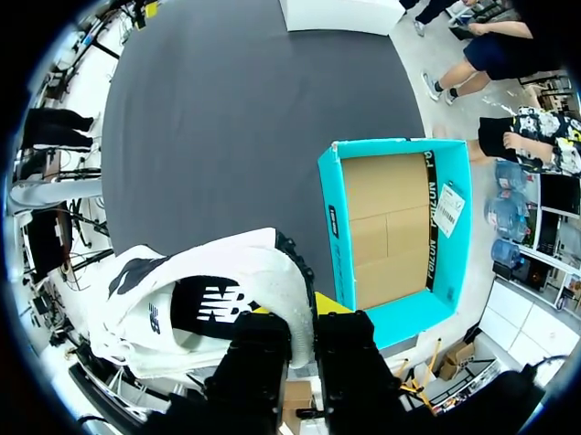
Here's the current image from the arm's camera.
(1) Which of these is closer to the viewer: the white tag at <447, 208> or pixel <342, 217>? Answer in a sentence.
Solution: Of the two, the white tag at <447, 208> and pixel <342, 217>, the one nearest the camera is pixel <342, 217>.
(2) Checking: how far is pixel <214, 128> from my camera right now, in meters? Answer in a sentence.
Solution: The range from the camera to pixel <214, 128> is 0.383 m.
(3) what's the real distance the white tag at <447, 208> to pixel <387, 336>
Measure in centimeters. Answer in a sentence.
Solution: distance from the white tag at <447, 208> to pixel <387, 336> is roughly 32.5 cm
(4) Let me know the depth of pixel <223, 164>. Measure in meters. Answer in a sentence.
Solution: Pixel <223, 164> has a depth from the camera of 0.397 m.
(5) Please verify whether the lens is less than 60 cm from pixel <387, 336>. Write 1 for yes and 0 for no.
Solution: 1
